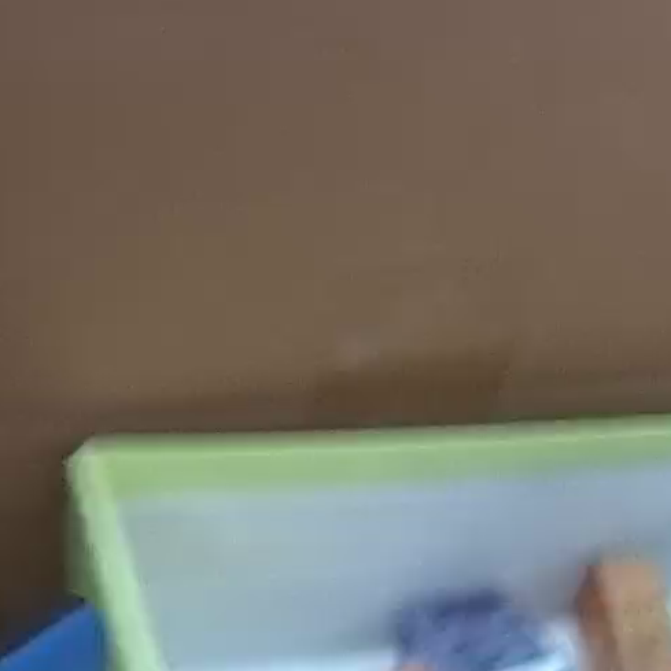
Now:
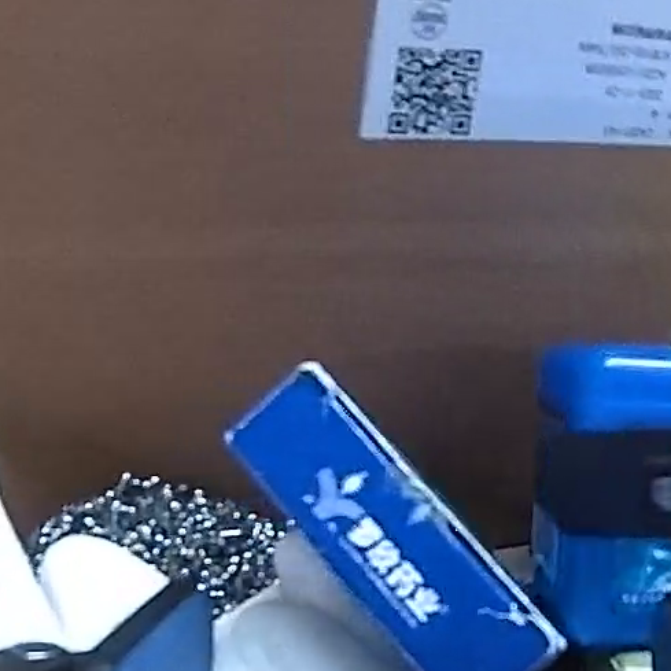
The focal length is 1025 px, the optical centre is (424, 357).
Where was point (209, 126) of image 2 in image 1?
out of view
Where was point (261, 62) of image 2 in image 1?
out of view
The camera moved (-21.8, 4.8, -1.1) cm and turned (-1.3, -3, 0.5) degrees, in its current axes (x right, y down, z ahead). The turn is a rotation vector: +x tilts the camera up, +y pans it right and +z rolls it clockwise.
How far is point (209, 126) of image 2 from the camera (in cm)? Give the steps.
Match in image 1: out of view, so can't triangulate
Depth ≈ 18.6 cm
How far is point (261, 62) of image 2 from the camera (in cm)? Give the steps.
Match in image 1: out of view, so can't triangulate
Depth ≈ 18.4 cm
